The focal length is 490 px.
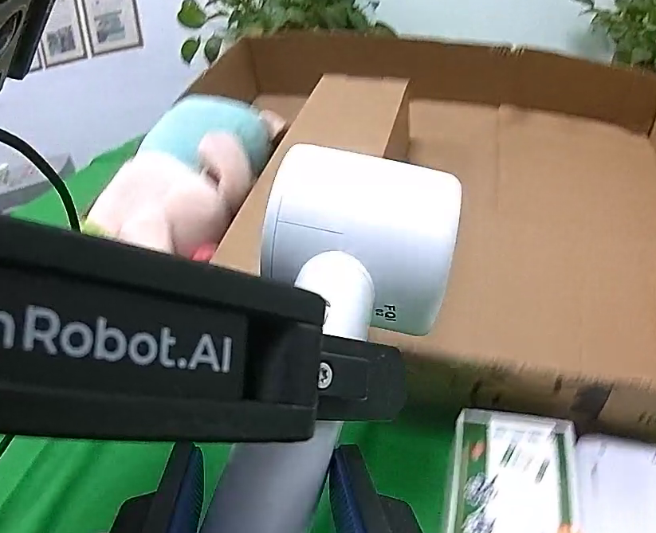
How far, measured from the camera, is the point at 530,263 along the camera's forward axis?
1.043 feet

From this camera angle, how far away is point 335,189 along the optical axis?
0.160 meters

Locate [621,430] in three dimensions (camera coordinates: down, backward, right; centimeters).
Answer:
(8.2, -22.0, 16.2)

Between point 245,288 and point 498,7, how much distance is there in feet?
4.486

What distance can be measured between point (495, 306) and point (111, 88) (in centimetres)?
177.9

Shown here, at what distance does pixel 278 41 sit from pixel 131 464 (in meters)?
0.432

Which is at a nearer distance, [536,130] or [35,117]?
[536,130]

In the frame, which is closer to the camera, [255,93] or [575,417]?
[575,417]

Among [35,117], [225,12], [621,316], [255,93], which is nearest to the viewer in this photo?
[621,316]

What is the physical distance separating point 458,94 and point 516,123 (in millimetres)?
70

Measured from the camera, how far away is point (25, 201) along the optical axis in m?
1.445

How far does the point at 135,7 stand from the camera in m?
1.453

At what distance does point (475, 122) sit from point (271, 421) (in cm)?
43.2

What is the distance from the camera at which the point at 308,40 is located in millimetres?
475

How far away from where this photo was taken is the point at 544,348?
275 millimetres

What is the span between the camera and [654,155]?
0.382 meters

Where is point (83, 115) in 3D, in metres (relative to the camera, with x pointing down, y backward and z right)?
(-0.645, -1.755, -0.971)

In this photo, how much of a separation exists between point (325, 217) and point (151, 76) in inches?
66.66

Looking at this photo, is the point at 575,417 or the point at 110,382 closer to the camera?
the point at 110,382

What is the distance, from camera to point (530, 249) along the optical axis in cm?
32.5

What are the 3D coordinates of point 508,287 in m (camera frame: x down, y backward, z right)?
(0.011, -0.308, 0.120)

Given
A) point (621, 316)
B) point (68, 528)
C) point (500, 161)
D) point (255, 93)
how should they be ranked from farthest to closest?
point (255, 93) > point (500, 161) > point (621, 316) > point (68, 528)

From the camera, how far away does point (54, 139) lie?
1866 millimetres
